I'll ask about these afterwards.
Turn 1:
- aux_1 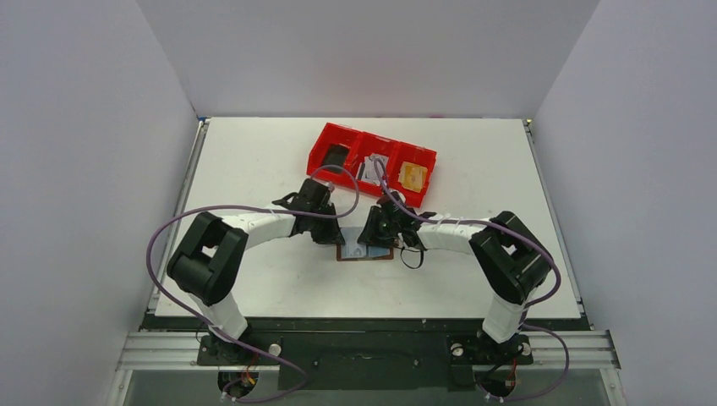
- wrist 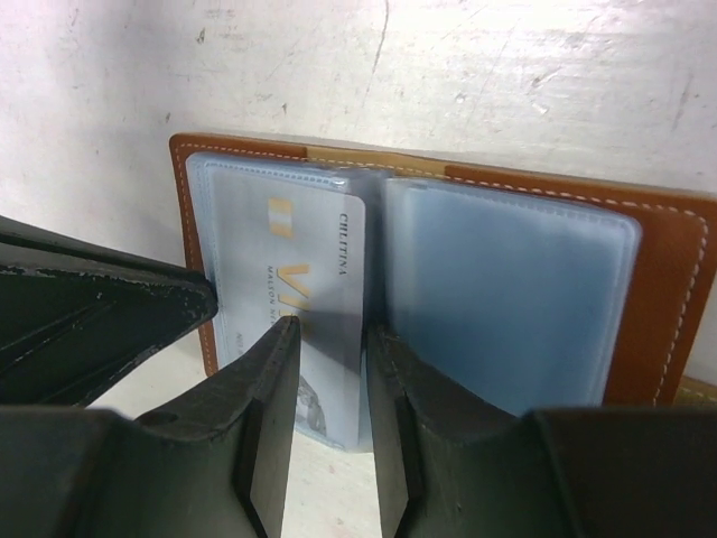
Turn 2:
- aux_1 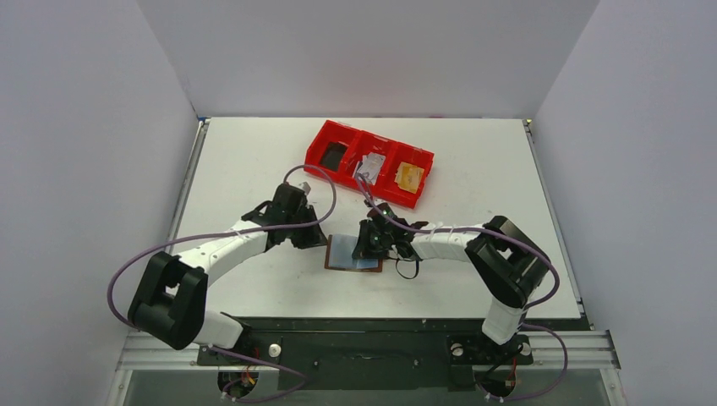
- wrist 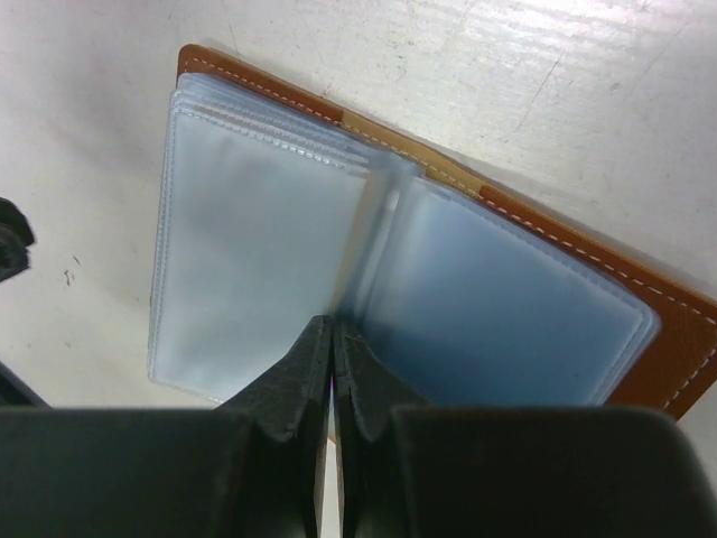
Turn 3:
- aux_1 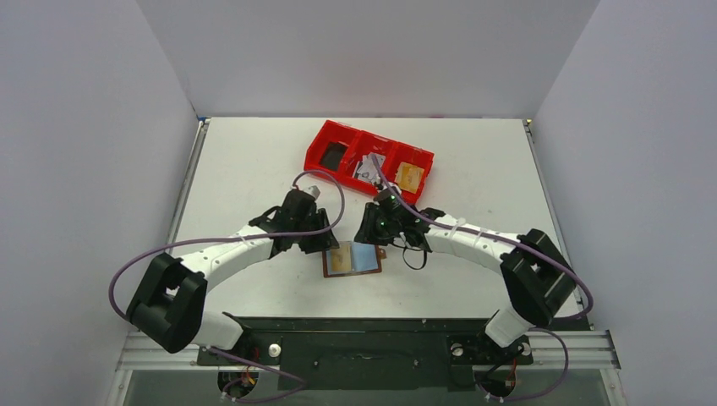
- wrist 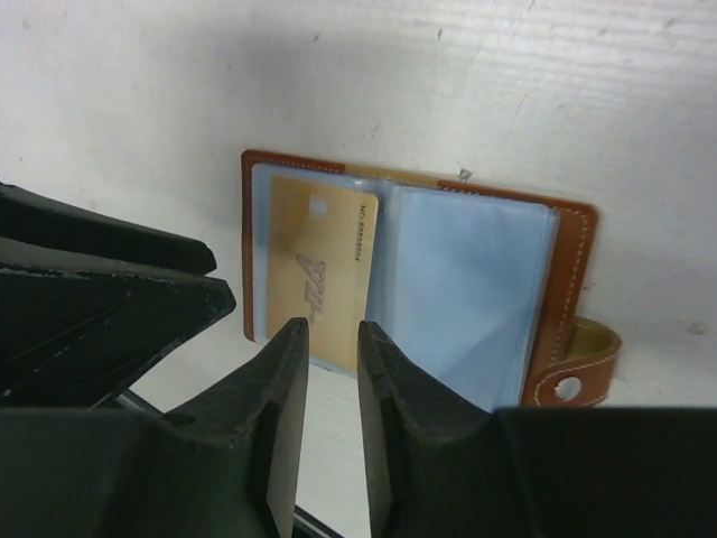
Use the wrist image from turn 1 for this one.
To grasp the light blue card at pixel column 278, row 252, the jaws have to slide left.
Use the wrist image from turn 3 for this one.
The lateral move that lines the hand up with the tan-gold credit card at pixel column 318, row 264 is 7 millimetres left.
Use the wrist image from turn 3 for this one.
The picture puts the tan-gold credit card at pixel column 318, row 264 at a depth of 226 millimetres.
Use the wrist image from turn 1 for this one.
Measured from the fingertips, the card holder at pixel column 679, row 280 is 90 millimetres away.
